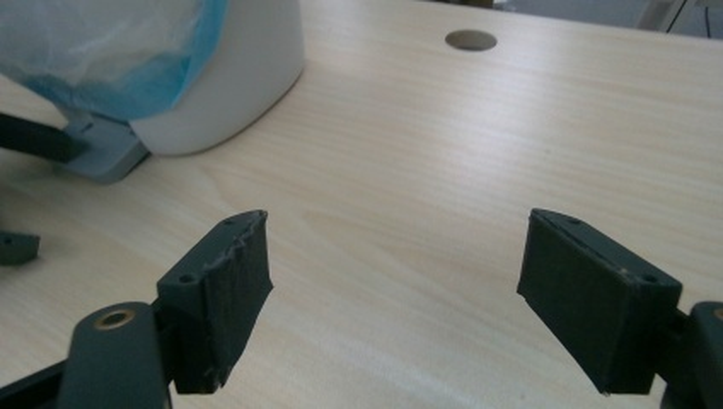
1. How far would I have to move to get from the spot at pixel (498, 241) to the spot at pixel (319, 348) in a straight line, in centimeters? Digits only.
11.1
2. Compute the norm of the vector from the spot at pixel (41, 188) to the spot at pixel (491, 259). (Unit: centimeters) Digits only.
28.7
3. Please report the distance between the lens and the spot at pixel (491, 259). (Unit: centimeters) Digits only.
19.6
